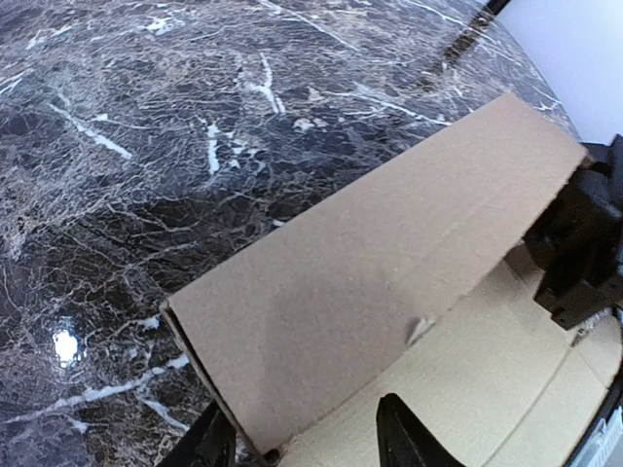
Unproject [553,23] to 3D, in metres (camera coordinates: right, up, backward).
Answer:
(0.567, 0.478, -0.501)

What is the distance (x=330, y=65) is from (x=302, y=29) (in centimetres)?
5.5

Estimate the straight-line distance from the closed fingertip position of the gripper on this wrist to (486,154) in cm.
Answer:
10.7

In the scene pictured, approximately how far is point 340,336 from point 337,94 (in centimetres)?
23.2

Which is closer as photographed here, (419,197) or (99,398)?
(419,197)

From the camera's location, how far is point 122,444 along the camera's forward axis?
13.0 cm

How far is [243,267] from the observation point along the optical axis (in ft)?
0.284

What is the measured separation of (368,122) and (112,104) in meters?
0.198

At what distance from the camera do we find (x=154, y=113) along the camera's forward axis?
202mm

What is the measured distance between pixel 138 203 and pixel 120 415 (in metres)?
0.118

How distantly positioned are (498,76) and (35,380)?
612 millimetres

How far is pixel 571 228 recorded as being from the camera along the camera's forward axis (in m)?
0.123

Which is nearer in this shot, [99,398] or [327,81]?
[99,398]

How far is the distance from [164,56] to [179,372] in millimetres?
225

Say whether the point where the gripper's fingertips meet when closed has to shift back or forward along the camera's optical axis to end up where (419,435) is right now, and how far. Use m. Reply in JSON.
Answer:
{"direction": "back", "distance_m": 0.027}

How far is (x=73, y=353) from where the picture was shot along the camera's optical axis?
0.453ft

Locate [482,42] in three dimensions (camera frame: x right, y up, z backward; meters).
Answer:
(0.303, 0.326, -0.444)

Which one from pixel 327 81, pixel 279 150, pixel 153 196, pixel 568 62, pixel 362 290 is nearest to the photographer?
pixel 362 290

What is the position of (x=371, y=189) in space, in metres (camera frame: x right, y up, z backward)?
(0.021, 0.014, -0.099)

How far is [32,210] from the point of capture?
6.04 inches

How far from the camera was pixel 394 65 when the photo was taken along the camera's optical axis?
1.015 ft

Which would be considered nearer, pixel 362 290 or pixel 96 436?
pixel 362 290

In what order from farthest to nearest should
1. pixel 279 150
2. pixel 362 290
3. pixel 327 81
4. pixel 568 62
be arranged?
pixel 568 62
pixel 327 81
pixel 279 150
pixel 362 290

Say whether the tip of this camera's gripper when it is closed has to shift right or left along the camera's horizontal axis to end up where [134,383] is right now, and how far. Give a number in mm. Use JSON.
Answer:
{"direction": "left", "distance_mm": 89}

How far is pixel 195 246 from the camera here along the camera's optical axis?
0.594ft

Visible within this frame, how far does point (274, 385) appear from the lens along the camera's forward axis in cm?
7.4

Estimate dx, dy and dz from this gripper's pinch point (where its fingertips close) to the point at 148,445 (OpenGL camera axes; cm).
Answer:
(-8.2, -5.3, -4.2)
